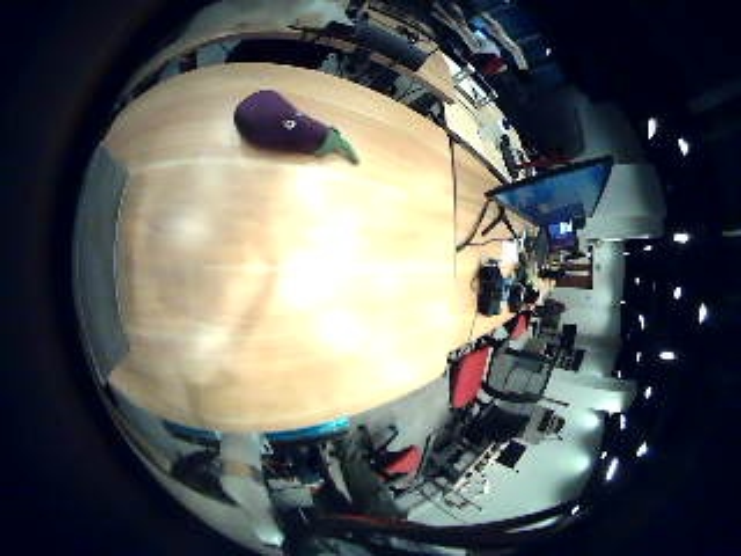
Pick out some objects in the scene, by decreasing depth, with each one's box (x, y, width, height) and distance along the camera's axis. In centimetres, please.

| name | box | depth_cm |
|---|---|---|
| red chair | [505, 310, 28, 31] | 166.1 |
| red chair | [449, 345, 44, 65] | 100.8 |
| black electronic device | [507, 283, 19, 30] | 79.4 |
| black electronic device | [477, 262, 25, 55] | 57.4 |

